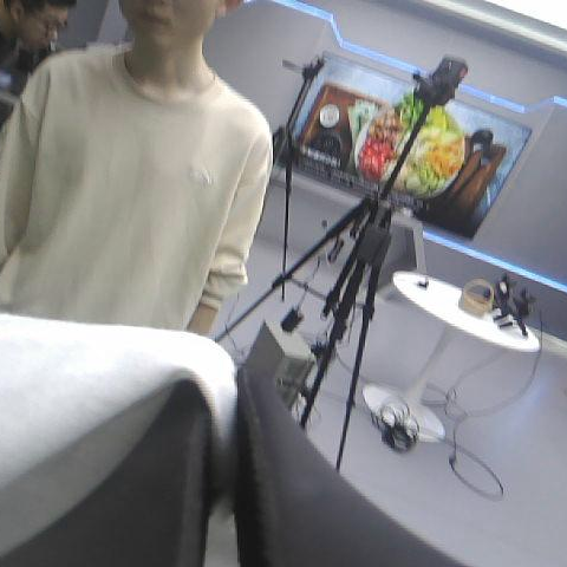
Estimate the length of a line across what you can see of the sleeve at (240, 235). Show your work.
Actual size ≈ 30.6 cm
Endpoints: (218, 308), (271, 139)
Apparent size = √((271 - 218)² + (308 - 139)²) = 177 px
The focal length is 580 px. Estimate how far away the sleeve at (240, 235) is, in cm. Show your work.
Depth = focal length × actual size / apparent size = 580 × 30.6 / 177 = 100.3 cm
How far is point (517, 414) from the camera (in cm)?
374.5
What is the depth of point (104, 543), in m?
0.062
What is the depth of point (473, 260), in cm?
480.2
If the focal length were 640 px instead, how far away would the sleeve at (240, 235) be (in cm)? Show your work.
Depth = focal length × actual size / apparent size = 640 × 30.6 / 177 = 110.6 cm
